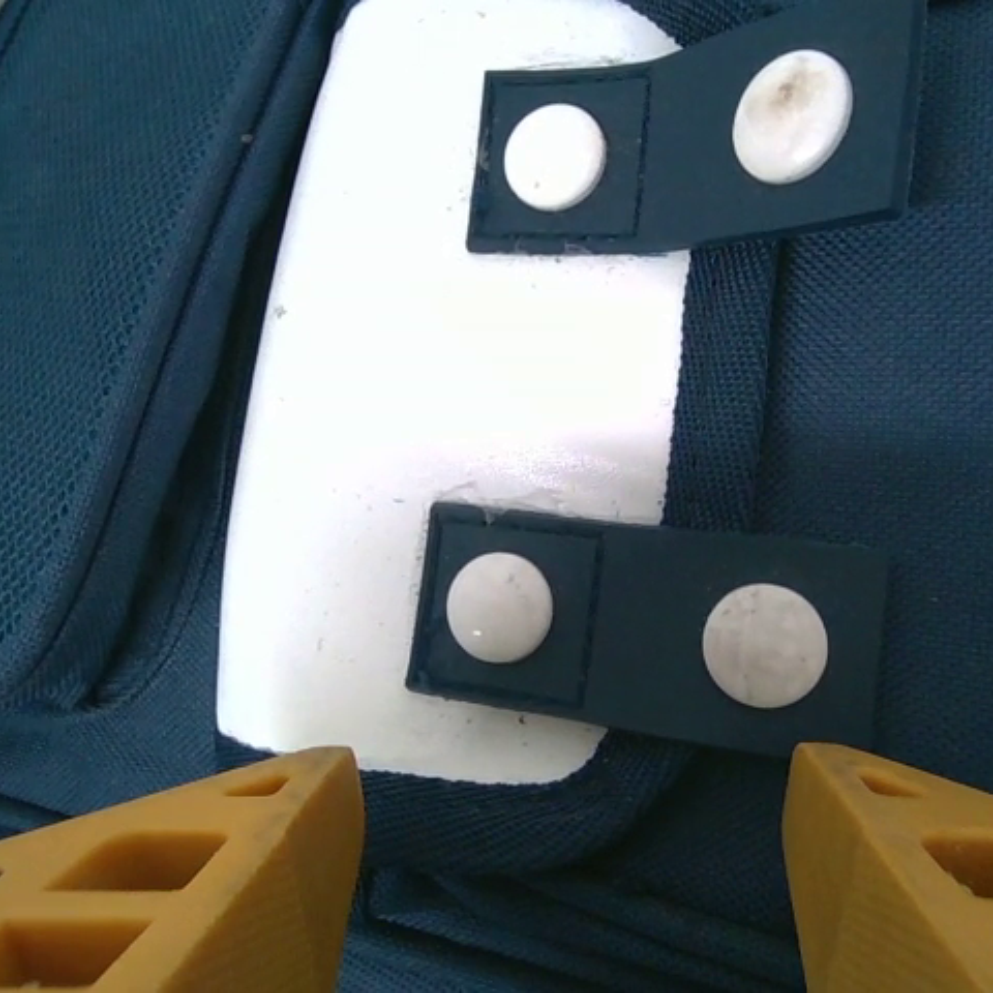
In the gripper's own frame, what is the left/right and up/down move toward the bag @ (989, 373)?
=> right by 49 millimetres / up by 42 millimetres
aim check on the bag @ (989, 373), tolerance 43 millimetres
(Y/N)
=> N
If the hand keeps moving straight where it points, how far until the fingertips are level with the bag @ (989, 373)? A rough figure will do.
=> 1 inch
